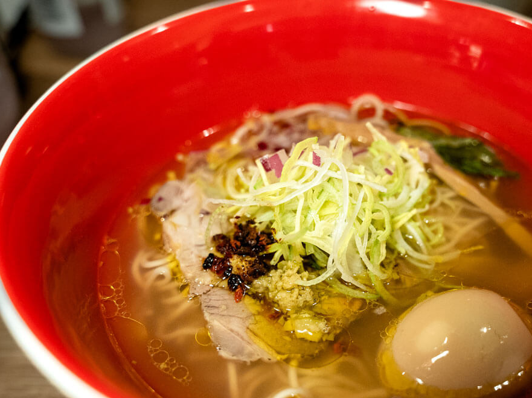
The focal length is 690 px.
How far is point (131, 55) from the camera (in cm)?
25.0
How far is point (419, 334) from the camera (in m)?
0.222
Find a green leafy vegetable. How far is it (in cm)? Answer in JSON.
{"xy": [462, 152], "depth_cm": 28.9}
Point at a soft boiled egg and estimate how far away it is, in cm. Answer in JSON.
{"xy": [460, 353], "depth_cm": 21.5}
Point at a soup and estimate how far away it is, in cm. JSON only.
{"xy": [345, 280], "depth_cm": 23.9}
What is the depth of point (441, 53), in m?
0.276
